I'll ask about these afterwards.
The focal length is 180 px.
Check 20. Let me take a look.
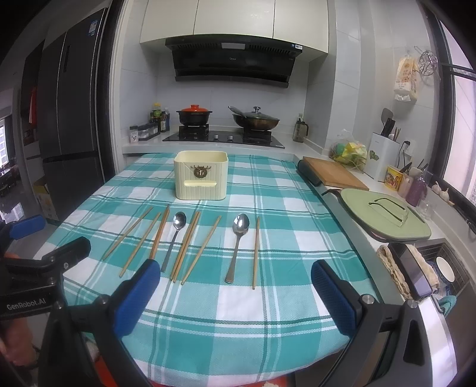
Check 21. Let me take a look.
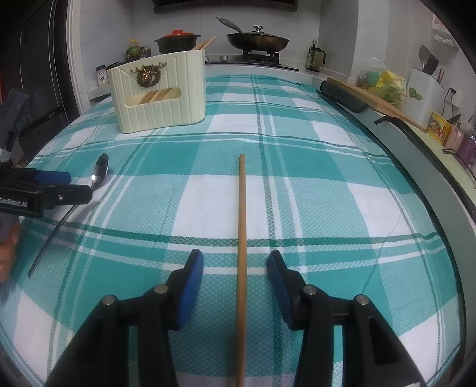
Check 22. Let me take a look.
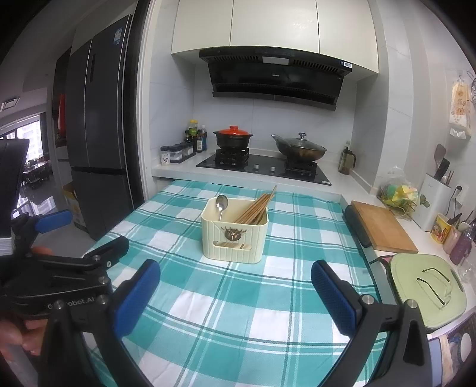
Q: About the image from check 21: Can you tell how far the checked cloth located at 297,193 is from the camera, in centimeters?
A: About 16.9 centimeters.
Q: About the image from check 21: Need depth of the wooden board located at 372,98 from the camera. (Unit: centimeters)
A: About 27.4 centimeters.
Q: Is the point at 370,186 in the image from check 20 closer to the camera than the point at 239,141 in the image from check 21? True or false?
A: False.
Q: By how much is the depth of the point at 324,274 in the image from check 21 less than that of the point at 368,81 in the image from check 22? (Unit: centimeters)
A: 60.5 centimeters.
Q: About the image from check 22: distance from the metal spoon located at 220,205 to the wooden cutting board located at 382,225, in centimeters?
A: About 56.6 centimeters.
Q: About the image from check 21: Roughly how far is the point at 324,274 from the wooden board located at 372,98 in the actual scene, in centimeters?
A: About 41.8 centimeters.
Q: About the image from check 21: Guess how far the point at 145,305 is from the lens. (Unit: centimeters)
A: About 6.2 centimeters.
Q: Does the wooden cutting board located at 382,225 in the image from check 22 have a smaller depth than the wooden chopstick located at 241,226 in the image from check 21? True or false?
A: False.
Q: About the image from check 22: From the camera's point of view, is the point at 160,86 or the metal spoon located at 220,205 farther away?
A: The point at 160,86.
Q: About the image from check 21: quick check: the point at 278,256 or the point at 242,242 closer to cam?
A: The point at 278,256.
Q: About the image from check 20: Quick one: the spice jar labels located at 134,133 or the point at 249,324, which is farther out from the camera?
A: The spice jar labels located at 134,133.
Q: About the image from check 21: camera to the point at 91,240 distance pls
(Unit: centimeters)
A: About 12.4 centimeters.
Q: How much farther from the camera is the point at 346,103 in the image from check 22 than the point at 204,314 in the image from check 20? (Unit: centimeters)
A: 74.9 centimeters.
